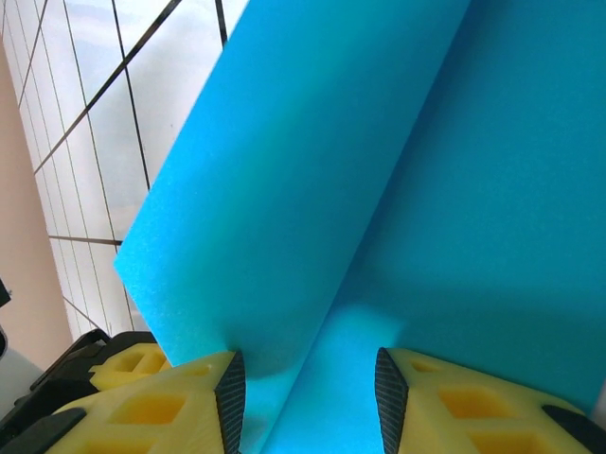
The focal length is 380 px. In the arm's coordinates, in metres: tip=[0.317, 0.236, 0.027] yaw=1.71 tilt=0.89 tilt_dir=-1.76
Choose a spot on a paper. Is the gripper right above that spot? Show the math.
Paper: at (312, 171)
Spot straight below the gripper: (355, 346)
Gap right in the image ≈ 0.007 m (measured parallel to the ground, though from here the point appears left of the landing spot)
Gap up in the image ≈ 0.049 m
Image right, in the arm's axes = (cos(yaw), sin(yaw)) = (cos(1.71), sin(1.71)) = (-0.139, 0.990)
Image up, in the arm's axes = (-sin(yaw), cos(yaw)) = (-0.990, -0.139)
Move = gap right × image right + gap up × image up = 0.007 × (-0.139, 0.990) + 0.049 × (-0.990, -0.139) = (-0.049, 0.000) m
New position = tip + move = (0.317, 0.236) + (-0.049, 0.000) = (0.268, 0.236) m
Length of the move = √((-0.049)² + 0.000²) = 0.049 m
Lined up (within 0.02 m)? 0.049 ≥ 0.02, so no
